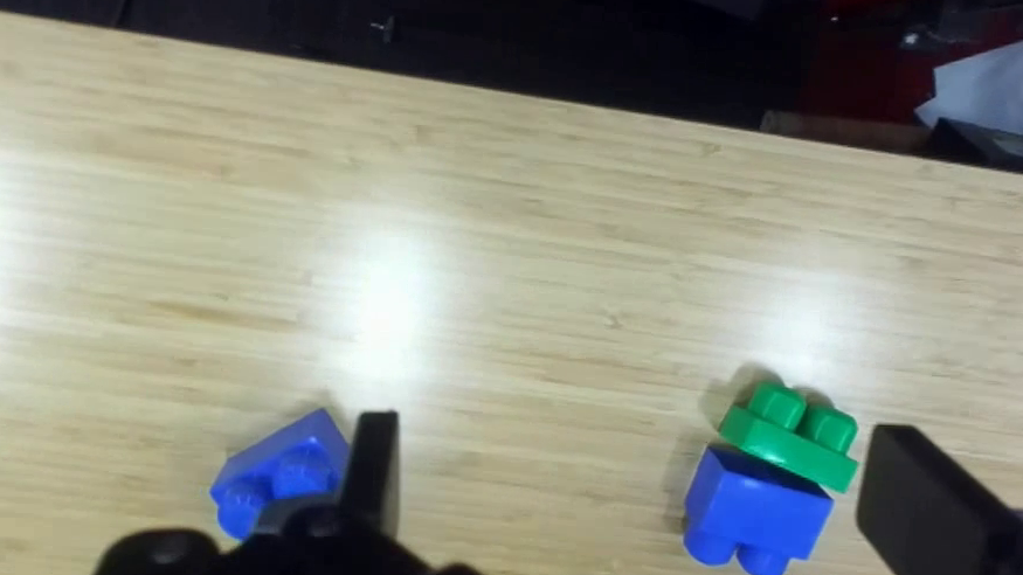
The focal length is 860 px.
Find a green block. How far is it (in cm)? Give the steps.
Position in the image: (792, 435)
Endpoints: (736, 406), (846, 455)
Apparent span = sqrt((846 - 736)^2 + (455 - 406)^2) = 120 px
Actual span: about 5.9 cm
Distance = focal length * actual span / apparent span = 860 * 5.9 / 120 = 42.3 cm
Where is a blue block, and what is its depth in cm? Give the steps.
Position in the image: (755, 507)
Endpoints: (687, 492), (812, 545)
Apparent span = sqrt((812 - 687)^2 + (545 - 492)^2) = 136 px
Actual span: about 6.8 cm
Distance = focal length * actual span / apparent span = 860 * 6.8 / 136 = 43.0 cm
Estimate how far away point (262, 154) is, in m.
0.41
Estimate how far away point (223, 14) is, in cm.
121.5
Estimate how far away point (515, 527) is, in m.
0.48
